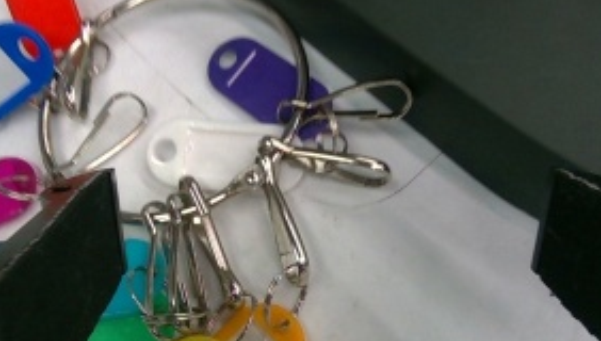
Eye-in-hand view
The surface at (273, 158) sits 137 millimetres from the camera.
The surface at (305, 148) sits 139 millimetres from the camera.
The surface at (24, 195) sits 137 millimetres from the camera.
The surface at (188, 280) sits 124 millimetres from the camera.
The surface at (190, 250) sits 127 millimetres from the camera.
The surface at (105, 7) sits 174 millimetres from the camera.
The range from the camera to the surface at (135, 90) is 157 millimetres.
